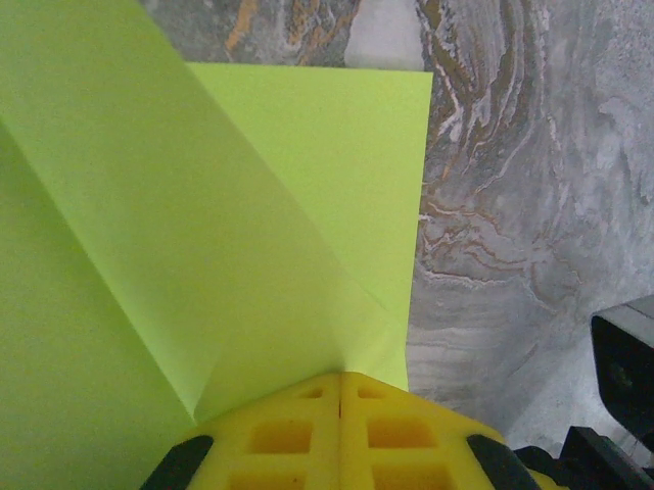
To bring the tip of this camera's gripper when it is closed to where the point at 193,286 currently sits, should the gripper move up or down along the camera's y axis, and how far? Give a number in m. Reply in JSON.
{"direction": "up", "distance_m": 0.029}

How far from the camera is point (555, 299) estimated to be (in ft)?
0.566

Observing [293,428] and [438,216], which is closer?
[293,428]

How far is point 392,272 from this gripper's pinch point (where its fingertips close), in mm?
32

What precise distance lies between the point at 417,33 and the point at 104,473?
94mm

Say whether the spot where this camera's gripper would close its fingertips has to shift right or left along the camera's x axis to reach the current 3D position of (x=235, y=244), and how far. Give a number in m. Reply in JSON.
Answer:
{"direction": "left", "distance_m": 0.017}

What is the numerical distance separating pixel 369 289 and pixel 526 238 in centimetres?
7.5

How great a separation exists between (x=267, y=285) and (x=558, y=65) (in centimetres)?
10.7

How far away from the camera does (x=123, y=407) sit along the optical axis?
0.197 ft

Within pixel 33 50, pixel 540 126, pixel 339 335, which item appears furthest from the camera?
pixel 540 126

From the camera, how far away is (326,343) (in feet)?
0.277

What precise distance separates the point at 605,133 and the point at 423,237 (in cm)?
10.7

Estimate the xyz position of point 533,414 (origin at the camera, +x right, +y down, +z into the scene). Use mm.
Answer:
(105, 88, 206)

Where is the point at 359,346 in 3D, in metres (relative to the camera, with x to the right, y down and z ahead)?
(0.006, 0.023, 0.092)

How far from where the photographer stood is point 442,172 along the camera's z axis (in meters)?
0.095

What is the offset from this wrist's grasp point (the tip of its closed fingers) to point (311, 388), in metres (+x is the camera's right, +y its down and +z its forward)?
(-0.006, -0.006, -0.012)

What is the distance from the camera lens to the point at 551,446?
25.2 cm

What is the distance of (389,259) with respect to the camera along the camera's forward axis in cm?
9.1

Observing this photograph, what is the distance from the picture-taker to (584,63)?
0.408 ft

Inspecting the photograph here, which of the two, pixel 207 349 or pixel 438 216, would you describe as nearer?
pixel 207 349

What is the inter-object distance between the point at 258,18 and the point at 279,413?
0.064 metres

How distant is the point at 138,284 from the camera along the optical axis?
0.185 ft

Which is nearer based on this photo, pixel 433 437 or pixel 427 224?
pixel 433 437

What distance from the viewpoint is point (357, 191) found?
7.7cm

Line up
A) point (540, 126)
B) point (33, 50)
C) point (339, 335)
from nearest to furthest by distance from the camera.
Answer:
point (33, 50) < point (339, 335) < point (540, 126)

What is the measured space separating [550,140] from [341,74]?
0.088 meters

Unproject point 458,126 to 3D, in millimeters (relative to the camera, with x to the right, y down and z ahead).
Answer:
(30, -28, 94)
